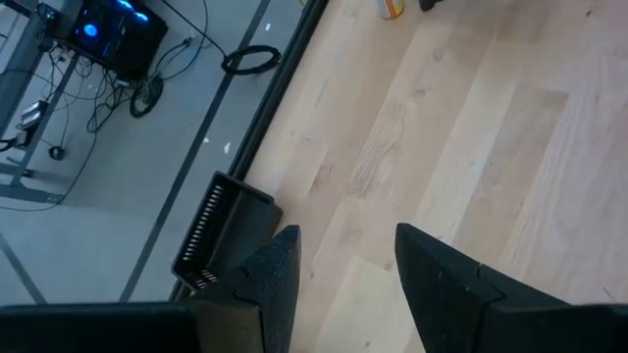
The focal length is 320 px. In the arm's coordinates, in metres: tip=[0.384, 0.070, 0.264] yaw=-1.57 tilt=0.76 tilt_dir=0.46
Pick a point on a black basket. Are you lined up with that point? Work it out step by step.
Black basket: pixel (238, 214)
Going straight down, the gripper lands at: (424, 267)
Gap right in the image ≈ -0.253 m
Gap up in the image ≈ 0.081 m
Image right, in the arm's axes = (cos(yaw), sin(yaw)) = (cos(-1.57), sin(-1.57)) = (0.001, -1.000)
Image up, in the arm's axes = (-sin(yaw), cos(yaw)) = (1.000, 0.001)
Move = gap right × image right + gap up × image up = -0.253 × (0.001, -1.000) + 0.081 × (1.000, 0.001) = (0.081, 0.253) m
Goal = tip + move = (0.384, 0.070) + (0.081, 0.253) = (0.465, 0.323) m
Distance to move = √(0.081² + 0.253²) = 0.266 m
Lined up (within 0.02 m)? 0.266 ≥ 0.02, so no
